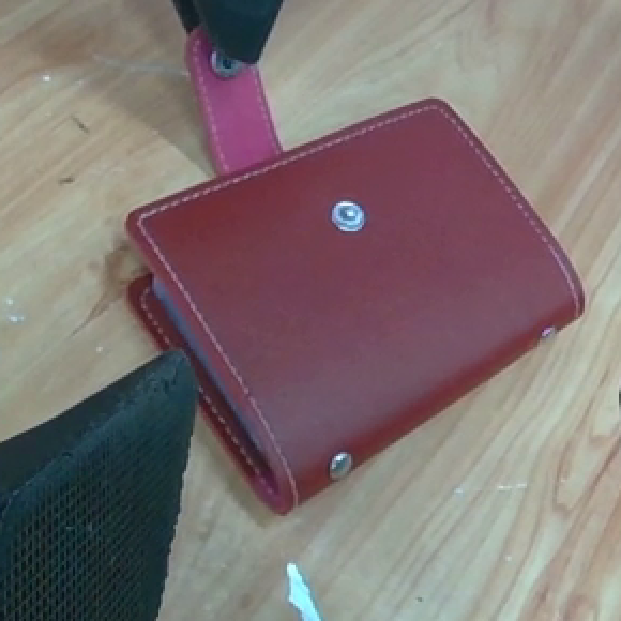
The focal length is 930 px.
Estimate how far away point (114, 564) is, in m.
0.110
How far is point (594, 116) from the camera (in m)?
0.327
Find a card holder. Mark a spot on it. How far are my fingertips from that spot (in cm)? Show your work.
Where the fingertips would meet: pixel (408, 373), depth ≈ 14.9 cm
Card holder: pixel (360, 275), depth ≈ 23.6 cm
Forward = object depth − fingertip depth = 23.6 − 14.9 = 8.7 cm
Right of the fingertips ≈ -1.2 cm
Down from the fingertips ≈ -1.4 cm
Straight-line distance = √(forward² + right² + down²) = √(8.7² + (-1.2)² + (-1.4)²) = 8.9 cm
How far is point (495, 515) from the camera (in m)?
0.241
